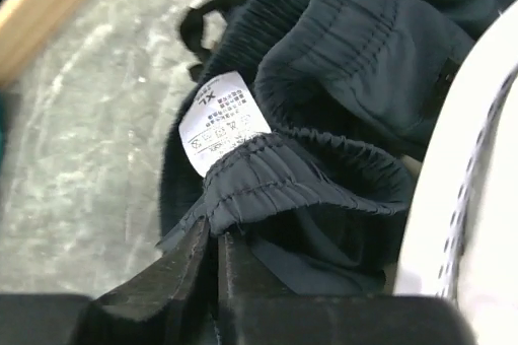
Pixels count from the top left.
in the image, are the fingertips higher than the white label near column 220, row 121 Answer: no
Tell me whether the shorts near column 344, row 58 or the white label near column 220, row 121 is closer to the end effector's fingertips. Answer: white label
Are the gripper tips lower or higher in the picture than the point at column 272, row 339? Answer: higher
